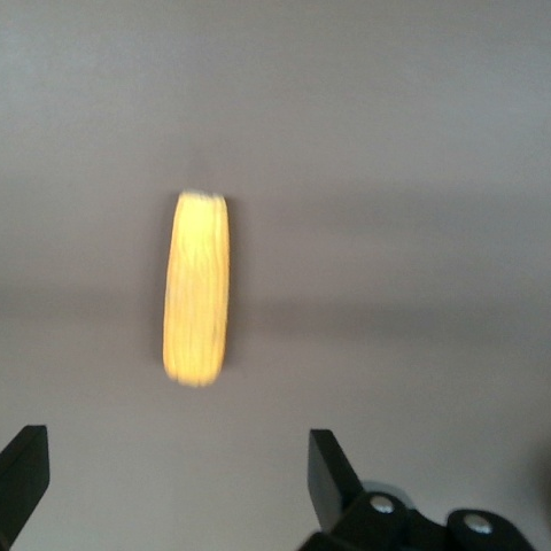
Input: I need the approach-axis distance from the fingertips to the yellow corn cob. I need it in inches.
Output: ~6.8 inches
Input: What's the planar correction from the current tool axis to the yellow corn cob? I need it in inches.
Output: Right 0.1 inches / up 1.4 inches
